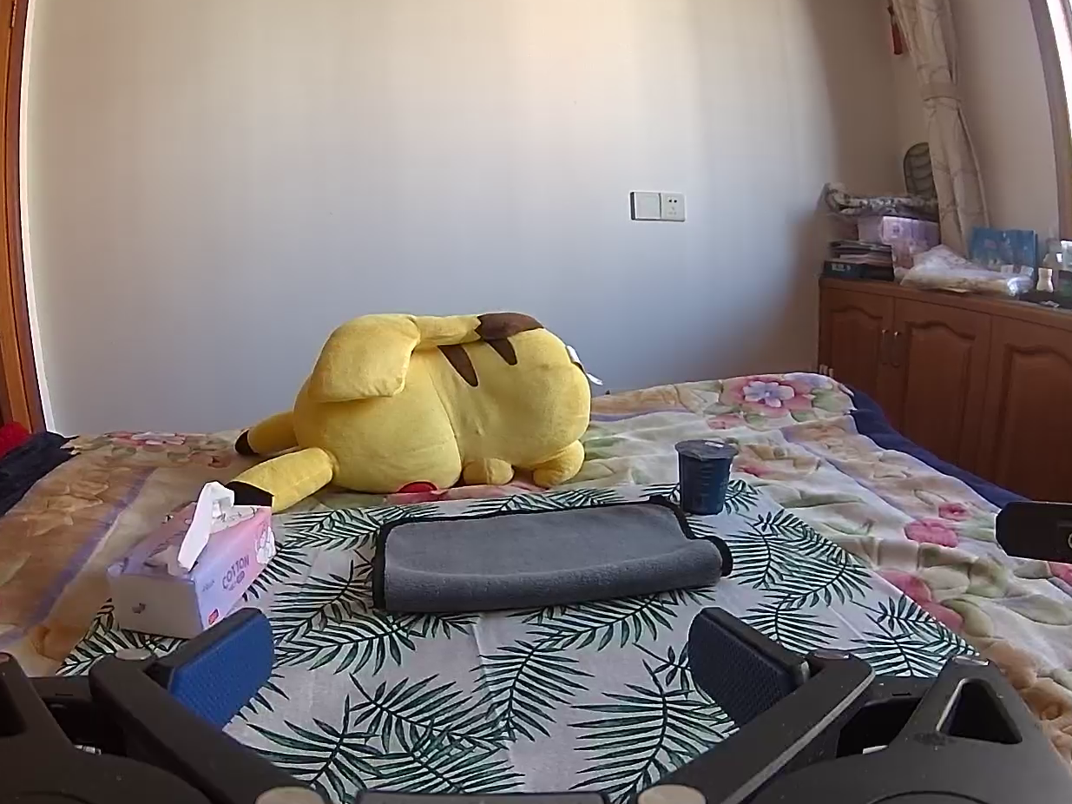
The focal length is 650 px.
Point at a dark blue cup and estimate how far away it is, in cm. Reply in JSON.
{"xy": [702, 475], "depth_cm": 64.5}
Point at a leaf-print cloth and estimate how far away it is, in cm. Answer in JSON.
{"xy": [479, 687], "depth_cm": 40.1}
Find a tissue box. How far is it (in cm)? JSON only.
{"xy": [198, 576], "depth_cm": 44.0}
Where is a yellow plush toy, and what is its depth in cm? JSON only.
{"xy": [443, 414], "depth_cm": 80.2}
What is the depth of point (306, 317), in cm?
174.4
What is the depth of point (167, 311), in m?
1.680
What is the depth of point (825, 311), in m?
1.861
